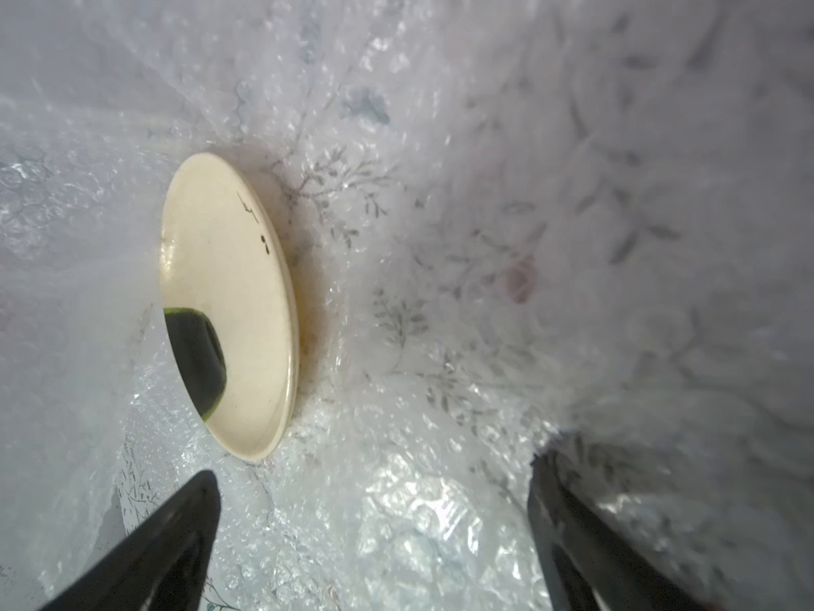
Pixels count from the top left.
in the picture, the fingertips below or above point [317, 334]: Below
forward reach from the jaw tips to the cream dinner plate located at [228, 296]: 115 mm
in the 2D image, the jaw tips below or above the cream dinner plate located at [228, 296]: Below
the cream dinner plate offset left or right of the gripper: Left: 87 mm
